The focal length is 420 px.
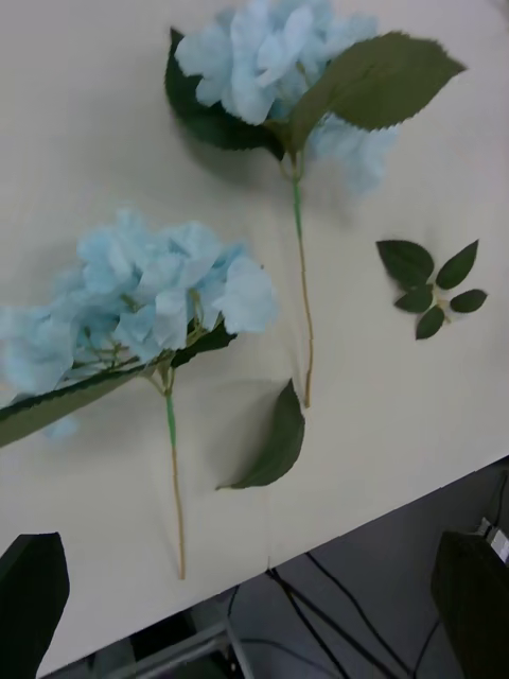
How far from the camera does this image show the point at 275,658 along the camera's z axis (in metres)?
1.470

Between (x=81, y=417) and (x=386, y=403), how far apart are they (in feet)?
1.016

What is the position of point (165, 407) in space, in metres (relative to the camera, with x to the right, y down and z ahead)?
(-0.067, 0.053, 0.325)

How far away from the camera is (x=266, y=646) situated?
1443 millimetres

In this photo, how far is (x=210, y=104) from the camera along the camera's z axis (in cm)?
29.1

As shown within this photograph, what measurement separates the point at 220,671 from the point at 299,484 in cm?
30.9

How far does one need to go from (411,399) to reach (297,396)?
16.4 cm

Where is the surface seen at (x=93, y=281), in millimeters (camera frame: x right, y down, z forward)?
(-85, -31, 224)

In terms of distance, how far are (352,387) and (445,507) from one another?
168.2cm

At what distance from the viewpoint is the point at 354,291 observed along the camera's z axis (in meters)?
0.410

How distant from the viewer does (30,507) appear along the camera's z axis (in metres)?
0.284

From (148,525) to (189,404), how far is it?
101mm

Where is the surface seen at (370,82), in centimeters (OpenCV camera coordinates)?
(7.2, -15.7, 25.1)

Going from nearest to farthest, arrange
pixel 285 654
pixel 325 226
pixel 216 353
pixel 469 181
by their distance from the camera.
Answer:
pixel 216 353 < pixel 325 226 < pixel 469 181 < pixel 285 654

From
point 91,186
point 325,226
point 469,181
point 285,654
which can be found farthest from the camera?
point 285,654

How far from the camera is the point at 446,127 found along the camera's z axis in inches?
17.86

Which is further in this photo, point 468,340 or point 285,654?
point 285,654

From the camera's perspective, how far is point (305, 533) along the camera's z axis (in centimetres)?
41.3

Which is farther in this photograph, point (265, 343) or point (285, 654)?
point (285, 654)

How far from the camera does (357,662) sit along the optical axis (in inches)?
65.30

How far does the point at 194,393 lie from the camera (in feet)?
1.103

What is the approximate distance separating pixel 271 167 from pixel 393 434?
12.18 inches
